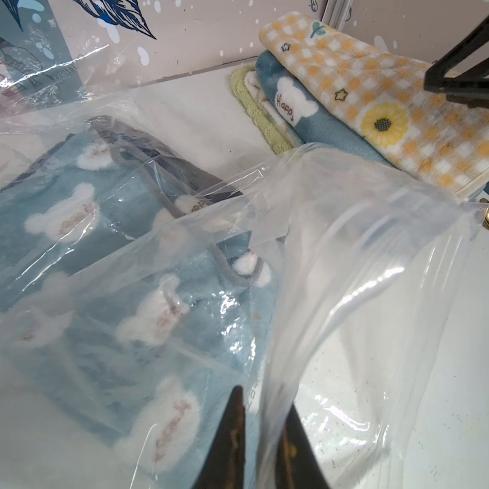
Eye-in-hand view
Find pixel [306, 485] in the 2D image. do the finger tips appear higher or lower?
Higher
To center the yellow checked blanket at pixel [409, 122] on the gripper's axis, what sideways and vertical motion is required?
176 mm to the right, 58 mm up
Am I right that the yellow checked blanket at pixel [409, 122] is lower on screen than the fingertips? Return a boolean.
False
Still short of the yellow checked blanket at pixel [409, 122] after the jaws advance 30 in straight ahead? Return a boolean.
False
